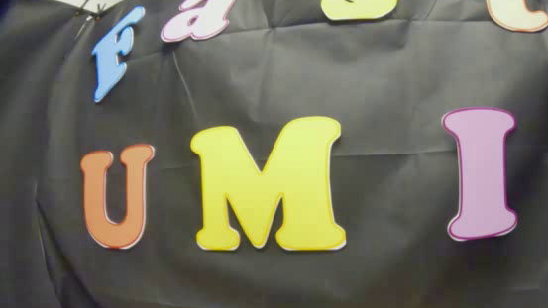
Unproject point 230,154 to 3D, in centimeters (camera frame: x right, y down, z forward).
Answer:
(-10.5, 0.0, 75.7)

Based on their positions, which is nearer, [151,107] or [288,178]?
[288,178]

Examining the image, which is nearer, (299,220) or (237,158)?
(299,220)

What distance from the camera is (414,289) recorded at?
0.571 meters

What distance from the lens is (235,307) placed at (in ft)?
2.266

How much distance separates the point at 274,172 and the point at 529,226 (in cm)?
58.8

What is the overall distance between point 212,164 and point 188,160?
76 mm

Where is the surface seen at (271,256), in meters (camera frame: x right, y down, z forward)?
(-0.017, 0.252, 0.681)

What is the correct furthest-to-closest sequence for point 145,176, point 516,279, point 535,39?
point 145,176 > point 535,39 > point 516,279

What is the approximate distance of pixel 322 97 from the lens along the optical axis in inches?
28.39

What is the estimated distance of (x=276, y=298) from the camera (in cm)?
66.1

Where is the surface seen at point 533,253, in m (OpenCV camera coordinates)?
(0.551, 0.238, 0.487)

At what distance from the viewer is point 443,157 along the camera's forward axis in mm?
591

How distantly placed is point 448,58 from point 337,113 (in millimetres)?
307

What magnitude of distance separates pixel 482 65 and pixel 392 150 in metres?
0.327

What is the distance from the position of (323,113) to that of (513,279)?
0.616m

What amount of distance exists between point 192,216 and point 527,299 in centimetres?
83.8

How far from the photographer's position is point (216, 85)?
818 millimetres

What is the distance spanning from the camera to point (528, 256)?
49.1 centimetres

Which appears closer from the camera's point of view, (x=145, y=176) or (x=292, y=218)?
(x=292, y=218)

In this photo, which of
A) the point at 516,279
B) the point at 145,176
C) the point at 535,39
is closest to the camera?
the point at 516,279

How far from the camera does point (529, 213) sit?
0.507 m

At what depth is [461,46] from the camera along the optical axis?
25.59 inches
